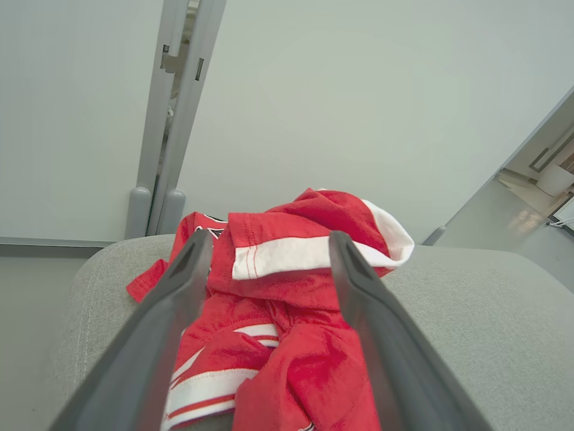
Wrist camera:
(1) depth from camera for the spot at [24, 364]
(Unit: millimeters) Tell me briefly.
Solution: From the lens, the spot at [24, 364] is about 444mm away.
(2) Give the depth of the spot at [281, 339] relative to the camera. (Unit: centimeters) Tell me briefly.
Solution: The camera is separated from the spot at [281, 339] by 20.8cm.
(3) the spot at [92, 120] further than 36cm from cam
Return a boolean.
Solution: true
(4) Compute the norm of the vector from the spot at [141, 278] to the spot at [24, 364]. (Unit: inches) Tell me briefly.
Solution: A string stretched from the spot at [141, 278] to the spot at [24, 364] would measure 15.8in.
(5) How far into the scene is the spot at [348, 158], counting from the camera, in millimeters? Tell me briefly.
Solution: The spot at [348, 158] lies at roughly 739mm from the camera.
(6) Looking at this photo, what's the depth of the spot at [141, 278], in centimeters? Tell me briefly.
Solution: The estimated depth of the spot at [141, 278] from the camera is 27.0cm.
